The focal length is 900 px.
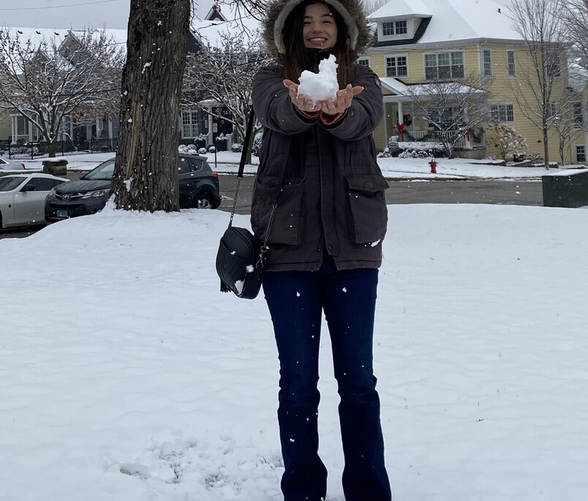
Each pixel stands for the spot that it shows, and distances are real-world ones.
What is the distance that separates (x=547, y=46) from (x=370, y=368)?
45.9m

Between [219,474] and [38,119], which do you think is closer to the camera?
[219,474]

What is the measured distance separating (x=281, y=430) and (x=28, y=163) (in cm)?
4365

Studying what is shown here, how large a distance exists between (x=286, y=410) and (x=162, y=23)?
35.0 ft

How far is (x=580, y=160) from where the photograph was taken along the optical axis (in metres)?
55.2

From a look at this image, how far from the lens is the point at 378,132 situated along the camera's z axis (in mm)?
52462

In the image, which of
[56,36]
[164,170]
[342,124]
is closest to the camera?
[342,124]

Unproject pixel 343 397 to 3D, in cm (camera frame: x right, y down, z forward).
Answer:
(18, 54, 335)

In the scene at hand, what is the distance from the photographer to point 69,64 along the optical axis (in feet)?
168

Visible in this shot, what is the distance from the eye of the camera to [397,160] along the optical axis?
146 feet

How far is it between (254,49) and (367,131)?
1758 inches

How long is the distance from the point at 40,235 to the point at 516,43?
43.2 meters

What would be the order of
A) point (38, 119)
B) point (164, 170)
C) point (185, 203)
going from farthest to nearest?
point (38, 119) > point (185, 203) > point (164, 170)

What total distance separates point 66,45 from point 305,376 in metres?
52.9

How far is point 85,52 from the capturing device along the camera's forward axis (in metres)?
51.2

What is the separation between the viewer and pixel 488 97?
4918 centimetres

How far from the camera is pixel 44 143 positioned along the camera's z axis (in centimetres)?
5683

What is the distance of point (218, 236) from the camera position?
12.9m

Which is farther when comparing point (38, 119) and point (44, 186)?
point (38, 119)

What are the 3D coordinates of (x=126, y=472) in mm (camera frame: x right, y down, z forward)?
(-740, 983, 3958)

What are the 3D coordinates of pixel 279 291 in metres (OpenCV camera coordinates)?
(-0.05, 0.15, 3.27)

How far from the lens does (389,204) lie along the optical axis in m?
20.2

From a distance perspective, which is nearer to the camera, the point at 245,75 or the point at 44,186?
the point at 44,186
